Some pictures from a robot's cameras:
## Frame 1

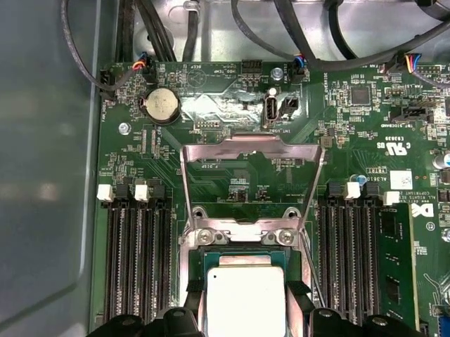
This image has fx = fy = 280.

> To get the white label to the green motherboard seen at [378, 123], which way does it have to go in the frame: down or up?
Up.
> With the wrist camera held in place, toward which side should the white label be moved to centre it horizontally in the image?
Left.
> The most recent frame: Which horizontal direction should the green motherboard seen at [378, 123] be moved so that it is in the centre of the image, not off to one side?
Left.
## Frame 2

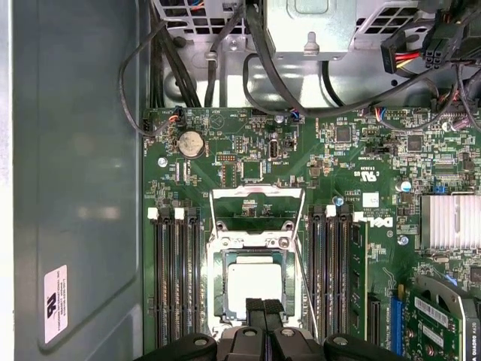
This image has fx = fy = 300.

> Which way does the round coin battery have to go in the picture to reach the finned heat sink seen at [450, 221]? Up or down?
Down.
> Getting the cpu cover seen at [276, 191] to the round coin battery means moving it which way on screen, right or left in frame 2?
Left.
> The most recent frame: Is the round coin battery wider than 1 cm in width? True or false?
True.
